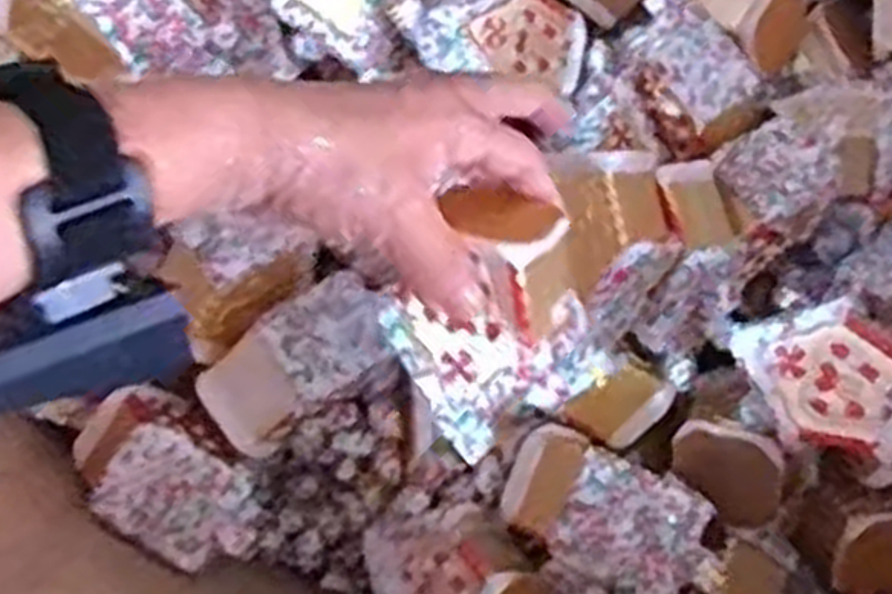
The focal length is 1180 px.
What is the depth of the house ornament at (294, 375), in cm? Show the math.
Endpoints: (209, 415), (378, 298)
Actual span ≈ 9.2 cm
Span in pixels = sqrt((378 - 209)^2 + (415 - 298)^2) = 206 px
Depth = focal length * actual span / span in pixels = 1180 * 9.2 / 206 = 52.7 cm
